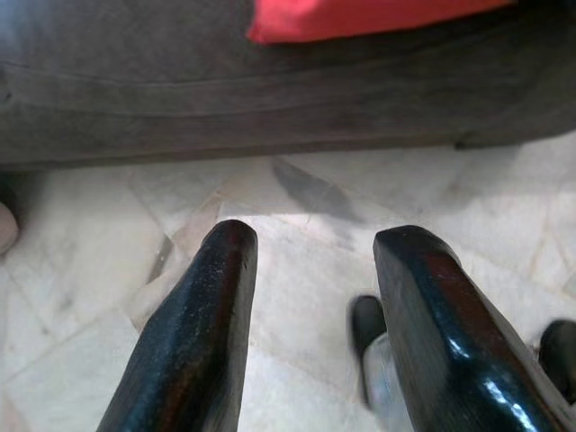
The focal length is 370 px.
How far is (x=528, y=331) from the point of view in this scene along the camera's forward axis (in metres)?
0.62

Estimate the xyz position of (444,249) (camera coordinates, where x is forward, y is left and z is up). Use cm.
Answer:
(7.8, -3.3, -0.7)

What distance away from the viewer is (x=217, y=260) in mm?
74

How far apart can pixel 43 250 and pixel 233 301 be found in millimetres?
899

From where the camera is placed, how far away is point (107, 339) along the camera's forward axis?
0.73 meters

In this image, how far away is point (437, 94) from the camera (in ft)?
1.06

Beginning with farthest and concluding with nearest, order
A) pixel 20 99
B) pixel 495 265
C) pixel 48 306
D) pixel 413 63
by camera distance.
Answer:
pixel 48 306, pixel 495 265, pixel 20 99, pixel 413 63

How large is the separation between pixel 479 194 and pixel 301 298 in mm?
375

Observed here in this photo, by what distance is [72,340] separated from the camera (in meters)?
0.74

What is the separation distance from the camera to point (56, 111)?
35.8 cm

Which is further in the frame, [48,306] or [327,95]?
[48,306]

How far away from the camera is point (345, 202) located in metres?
0.69

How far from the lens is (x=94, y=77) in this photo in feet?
1.07

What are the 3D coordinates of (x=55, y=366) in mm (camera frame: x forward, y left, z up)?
(742, 485, -306)

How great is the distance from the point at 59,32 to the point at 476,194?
2.139ft

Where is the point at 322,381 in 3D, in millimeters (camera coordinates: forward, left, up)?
(648, -55, -292)

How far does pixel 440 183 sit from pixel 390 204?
10.1 centimetres

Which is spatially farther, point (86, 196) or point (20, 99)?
point (86, 196)

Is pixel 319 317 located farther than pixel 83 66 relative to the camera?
Yes

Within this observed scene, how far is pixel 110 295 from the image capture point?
0.74 meters

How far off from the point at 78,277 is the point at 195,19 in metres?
0.67

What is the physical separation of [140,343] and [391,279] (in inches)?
2.27

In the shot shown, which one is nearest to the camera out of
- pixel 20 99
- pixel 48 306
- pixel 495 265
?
pixel 20 99
